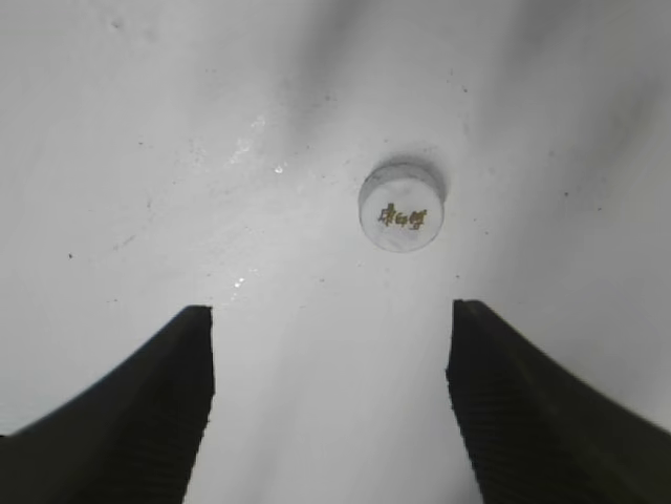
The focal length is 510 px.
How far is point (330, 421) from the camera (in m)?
0.237
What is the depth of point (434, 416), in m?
0.229
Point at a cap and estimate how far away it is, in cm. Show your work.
Pixel: (402, 206)
Opposite edges: (401, 155), (401, 252)
Size in the image = 252 − 155 = 97 px
Physical size ≈ 3.3 cm
Distance = focal length × physical size / size in the image = 510 × 3.3 / 97 = 17.4 cm
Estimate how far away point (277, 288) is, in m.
0.207
